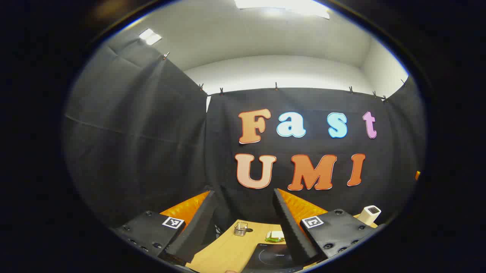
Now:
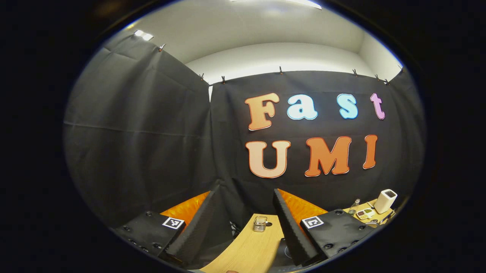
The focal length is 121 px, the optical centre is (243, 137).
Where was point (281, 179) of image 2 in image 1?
[264, 191]
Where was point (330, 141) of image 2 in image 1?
[315, 159]
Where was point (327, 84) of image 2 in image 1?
[319, 102]
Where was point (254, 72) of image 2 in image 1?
[252, 86]
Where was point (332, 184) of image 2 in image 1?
[314, 199]
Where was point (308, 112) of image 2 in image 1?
[297, 130]
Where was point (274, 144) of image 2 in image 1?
[261, 158]
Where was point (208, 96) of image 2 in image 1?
[205, 106]
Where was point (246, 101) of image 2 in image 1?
[239, 115]
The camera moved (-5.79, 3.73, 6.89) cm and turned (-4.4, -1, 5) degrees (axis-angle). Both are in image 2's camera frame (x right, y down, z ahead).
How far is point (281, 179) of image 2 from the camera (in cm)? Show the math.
Same point in image 1: (264, 191)
Lens distortion: too large to triangulate
Depth ≈ 79.8 cm
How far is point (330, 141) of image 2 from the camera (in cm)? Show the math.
Same point in image 1: (315, 159)
Lens distortion: too large to triangulate
Depth ≈ 66.6 cm
